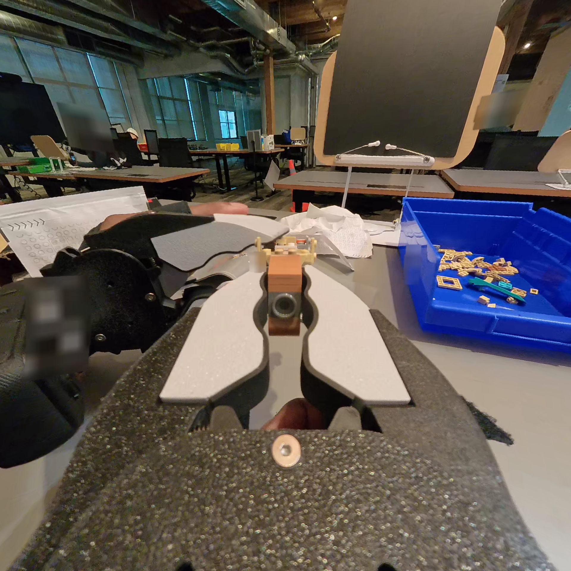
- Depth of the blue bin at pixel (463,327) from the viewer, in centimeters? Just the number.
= 26.4
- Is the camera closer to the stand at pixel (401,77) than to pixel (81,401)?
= no
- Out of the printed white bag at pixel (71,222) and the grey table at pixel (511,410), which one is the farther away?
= printed white bag
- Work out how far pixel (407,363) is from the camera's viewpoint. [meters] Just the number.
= 0.073
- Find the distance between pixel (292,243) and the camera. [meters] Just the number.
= 0.140
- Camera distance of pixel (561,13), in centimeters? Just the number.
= 389.8
